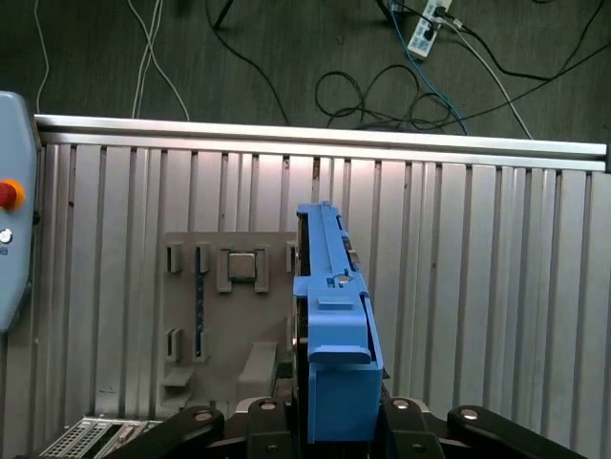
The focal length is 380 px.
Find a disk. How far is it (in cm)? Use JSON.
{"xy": [334, 324], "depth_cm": 10.7}
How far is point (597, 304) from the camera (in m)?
0.497
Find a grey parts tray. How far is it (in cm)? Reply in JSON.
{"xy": [224, 316], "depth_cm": 48.8}
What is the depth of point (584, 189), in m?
0.495
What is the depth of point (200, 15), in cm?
133.2
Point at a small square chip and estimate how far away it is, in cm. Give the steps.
Pixel: (244, 265)
Edges: (242, 252), (242, 280)
Size in the image = 280 − 252 = 28 px
Real size ≈ 3.5 cm
Distance = focal length × real size ÷ size in the image = 380 × 3.5 ÷ 28 = 47.5 cm
